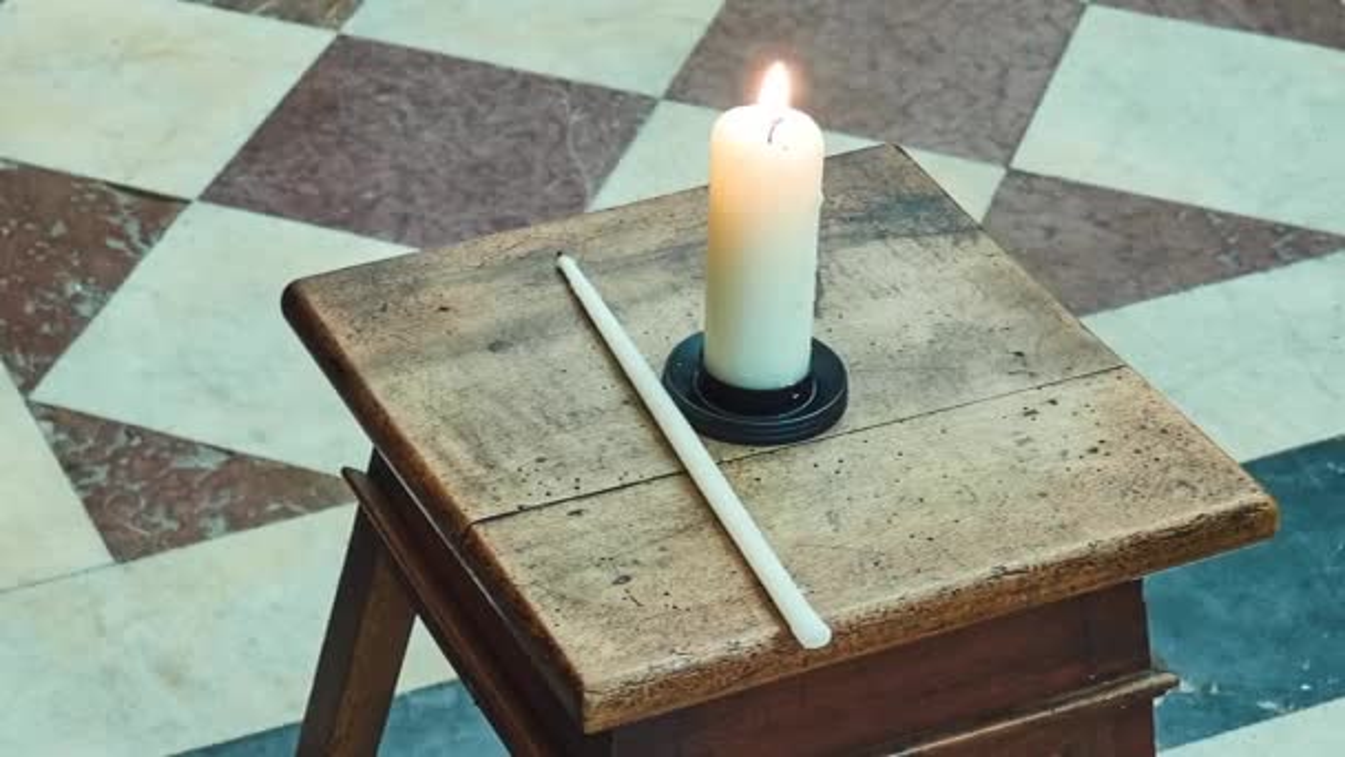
1. Give me a length estimate for the burning candle near <762, 240>. In feet, please. Tell me briefly.
around 0.5 feet
2. What is the maximum extent of the black candle holder? In feet, please. Tell me briefly.
Best guess, 0.3 feet.
3. Looking at the picture, what's the actual width of the burning candle near <762, 240>? In feet, please. Tell me briefly.
The burning candle near <762, 240>: about 0.2 feet.
4. Would a ruler show the white taper candle near <702, 468> as wider than 0.08 feet?
No
